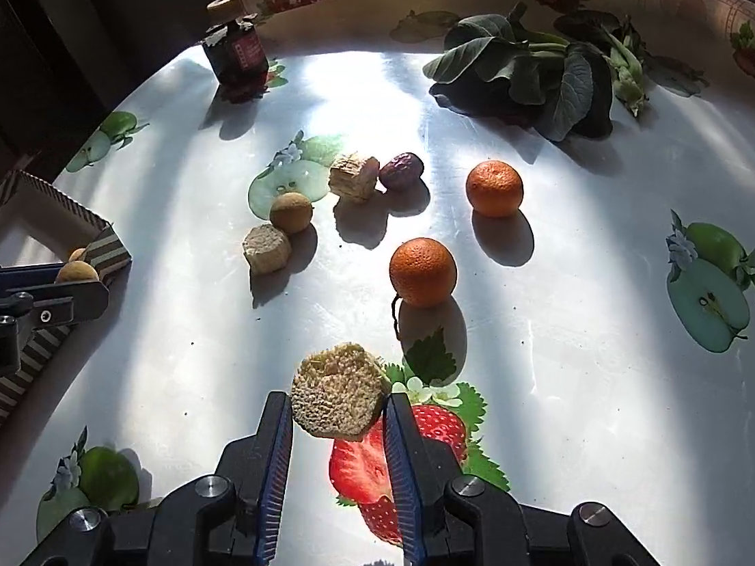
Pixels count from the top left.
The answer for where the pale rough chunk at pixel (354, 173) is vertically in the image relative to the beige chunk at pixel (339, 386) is up.
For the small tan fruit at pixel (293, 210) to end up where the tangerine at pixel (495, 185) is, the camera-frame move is 0.10 m to the right, 0.01 m up and 0.03 m back.
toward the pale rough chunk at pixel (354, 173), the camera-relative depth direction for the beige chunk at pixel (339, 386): farther
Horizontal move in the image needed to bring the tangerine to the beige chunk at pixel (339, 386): left.
